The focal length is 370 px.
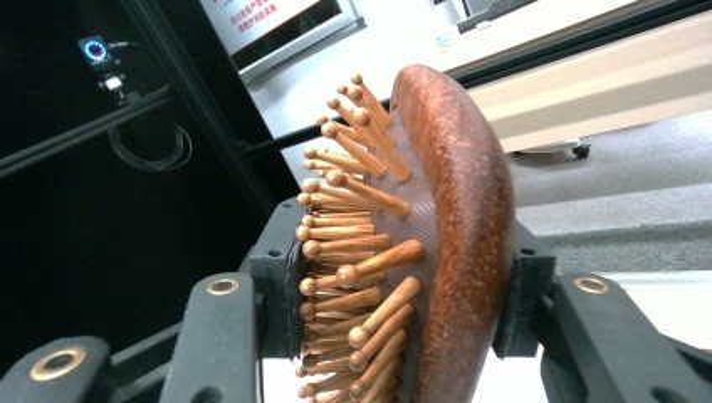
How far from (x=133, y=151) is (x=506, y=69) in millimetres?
1202

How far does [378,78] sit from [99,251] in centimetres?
108.5

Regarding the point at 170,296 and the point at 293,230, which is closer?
the point at 293,230

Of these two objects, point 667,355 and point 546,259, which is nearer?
point 667,355

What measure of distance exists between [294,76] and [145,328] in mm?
1056

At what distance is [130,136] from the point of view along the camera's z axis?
49.30 inches

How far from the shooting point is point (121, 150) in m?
1.231

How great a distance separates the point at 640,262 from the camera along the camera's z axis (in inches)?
42.19

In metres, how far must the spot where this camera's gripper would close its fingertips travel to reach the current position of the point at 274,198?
1.438

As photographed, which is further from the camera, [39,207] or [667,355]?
[39,207]

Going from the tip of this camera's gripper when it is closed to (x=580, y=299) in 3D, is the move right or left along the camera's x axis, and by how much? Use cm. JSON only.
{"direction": "right", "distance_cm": 3.5}

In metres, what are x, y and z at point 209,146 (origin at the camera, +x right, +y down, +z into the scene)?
(-0.579, -0.215, 1.446)

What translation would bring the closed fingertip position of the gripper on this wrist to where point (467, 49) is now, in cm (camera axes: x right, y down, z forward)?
(33.4, -46.8, 99.3)

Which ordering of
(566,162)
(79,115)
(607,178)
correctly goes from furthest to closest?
1. (566,162)
2. (607,178)
3. (79,115)

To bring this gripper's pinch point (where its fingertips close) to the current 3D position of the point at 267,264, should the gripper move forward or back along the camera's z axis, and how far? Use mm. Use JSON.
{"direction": "back", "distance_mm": 30}

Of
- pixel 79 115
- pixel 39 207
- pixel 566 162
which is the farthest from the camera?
pixel 566 162

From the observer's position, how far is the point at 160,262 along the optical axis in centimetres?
128.7

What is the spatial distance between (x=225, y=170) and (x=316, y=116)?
42.8 cm

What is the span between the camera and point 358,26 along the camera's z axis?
47.95 inches

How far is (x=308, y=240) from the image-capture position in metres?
0.090

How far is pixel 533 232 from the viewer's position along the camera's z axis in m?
1.378

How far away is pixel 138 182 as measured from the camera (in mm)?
1259

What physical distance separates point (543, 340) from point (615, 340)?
0.066 ft

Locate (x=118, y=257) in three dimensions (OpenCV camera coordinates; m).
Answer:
(-0.777, 0.186, 1.190)

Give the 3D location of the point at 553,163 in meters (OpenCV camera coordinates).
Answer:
(0.926, -0.175, 1.695)

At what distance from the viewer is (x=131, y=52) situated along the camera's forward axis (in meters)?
1.229

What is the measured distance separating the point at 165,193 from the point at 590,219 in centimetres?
153.6
